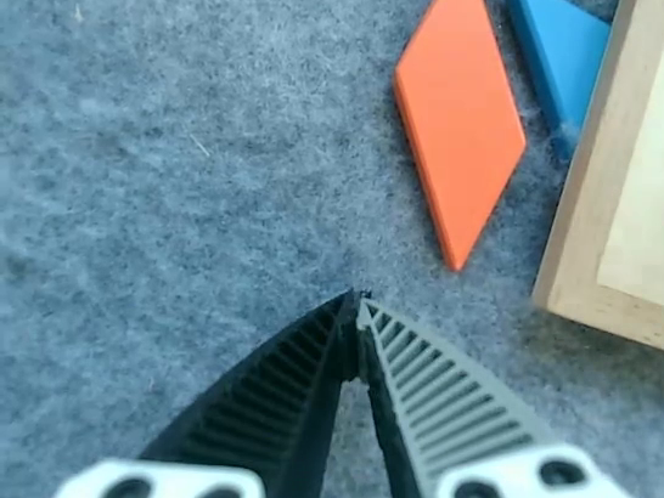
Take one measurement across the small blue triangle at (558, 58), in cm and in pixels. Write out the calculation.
Real span ≈ 2.0 cm
Edges: (526, 69), (606, 43)
Span in the image = √((606 - 526)² + (69 - 43)²) = 84 px
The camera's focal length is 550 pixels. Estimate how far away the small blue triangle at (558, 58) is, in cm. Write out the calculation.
Depth = focal length · real span / span in the image = 550 · 2.0 / 84 = 13.1 cm
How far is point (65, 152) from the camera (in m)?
0.125
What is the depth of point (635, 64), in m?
0.123
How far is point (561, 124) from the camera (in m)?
0.131
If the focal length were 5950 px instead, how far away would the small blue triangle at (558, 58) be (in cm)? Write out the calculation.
Depth = focal length · real span / span in the image = 5950 · 2.0 / 84 = 141.7 cm
